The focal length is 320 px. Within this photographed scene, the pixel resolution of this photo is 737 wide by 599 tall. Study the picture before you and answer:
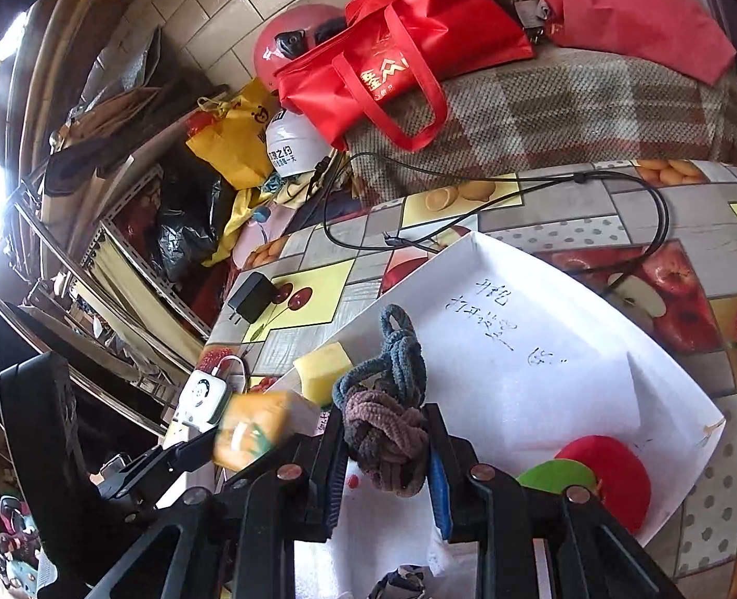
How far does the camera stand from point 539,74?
1.023 ft

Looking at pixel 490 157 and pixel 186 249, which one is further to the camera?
pixel 186 249

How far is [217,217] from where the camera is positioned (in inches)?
30.75

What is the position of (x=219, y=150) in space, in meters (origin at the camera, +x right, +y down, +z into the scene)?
(-0.350, -0.355, 0.636)

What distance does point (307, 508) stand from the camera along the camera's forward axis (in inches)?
2.56

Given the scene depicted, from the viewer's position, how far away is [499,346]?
223 millimetres

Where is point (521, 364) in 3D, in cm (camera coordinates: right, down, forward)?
(10.9, 4.5, 20.5)

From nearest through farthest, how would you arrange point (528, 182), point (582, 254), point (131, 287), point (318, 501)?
point (318, 501) → point (582, 254) → point (528, 182) → point (131, 287)

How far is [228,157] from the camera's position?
659 mm

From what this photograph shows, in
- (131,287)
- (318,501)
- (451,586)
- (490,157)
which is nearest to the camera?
(318,501)

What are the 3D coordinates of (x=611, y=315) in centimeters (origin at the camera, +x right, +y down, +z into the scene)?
(14.9, 0.6, 15.5)

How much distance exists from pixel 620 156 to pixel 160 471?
62.8cm

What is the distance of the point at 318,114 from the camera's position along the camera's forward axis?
0.46 meters

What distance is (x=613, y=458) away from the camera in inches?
4.08

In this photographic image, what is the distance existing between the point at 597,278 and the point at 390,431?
0.777ft

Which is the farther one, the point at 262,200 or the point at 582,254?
the point at 262,200

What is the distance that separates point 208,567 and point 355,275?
35.1 centimetres

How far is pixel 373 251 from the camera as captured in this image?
1.314 feet

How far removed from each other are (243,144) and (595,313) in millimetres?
760

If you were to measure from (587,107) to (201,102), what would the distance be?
33.14 inches

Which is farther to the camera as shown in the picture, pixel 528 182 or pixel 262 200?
pixel 262 200

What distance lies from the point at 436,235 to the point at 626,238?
21.1 cm

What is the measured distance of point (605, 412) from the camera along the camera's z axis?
15.2cm
